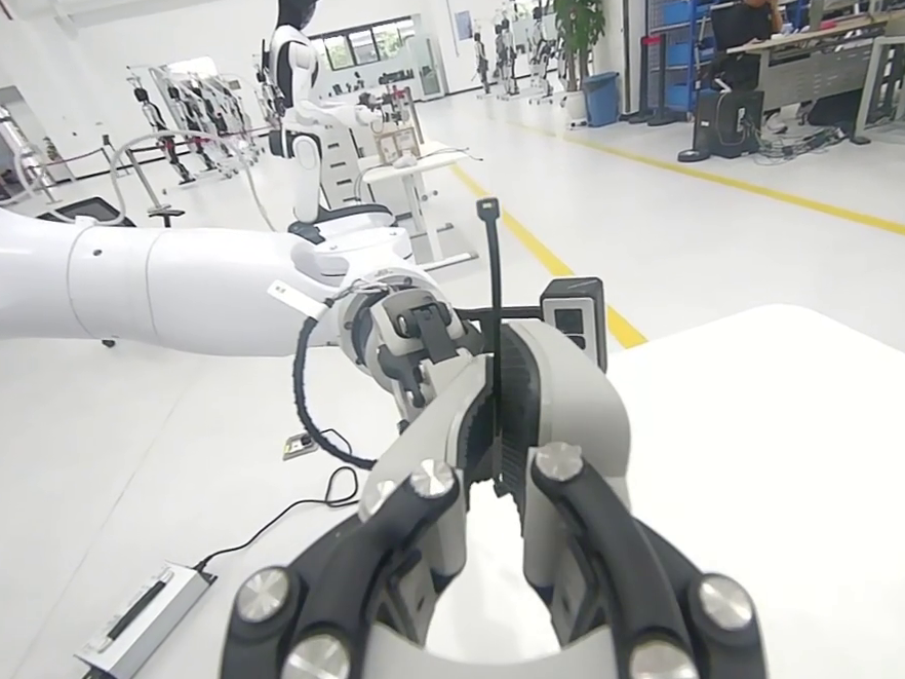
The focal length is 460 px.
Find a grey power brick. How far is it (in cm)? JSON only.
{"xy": [142, 628], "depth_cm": 107.7}
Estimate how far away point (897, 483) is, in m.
0.397
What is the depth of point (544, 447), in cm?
8.9
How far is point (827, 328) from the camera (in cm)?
59.4
